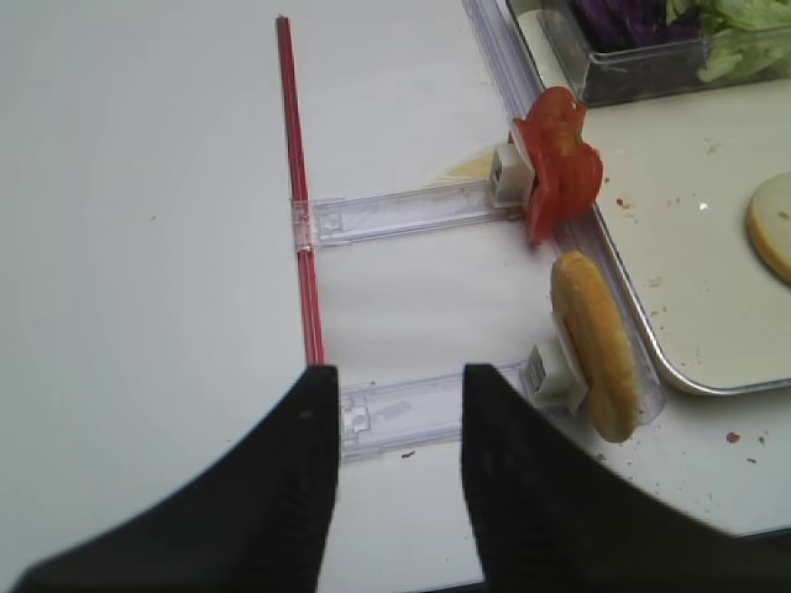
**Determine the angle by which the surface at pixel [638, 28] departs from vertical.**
67°

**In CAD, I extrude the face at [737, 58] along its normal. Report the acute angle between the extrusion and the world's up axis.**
89°

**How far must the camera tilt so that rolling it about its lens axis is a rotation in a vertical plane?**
61°

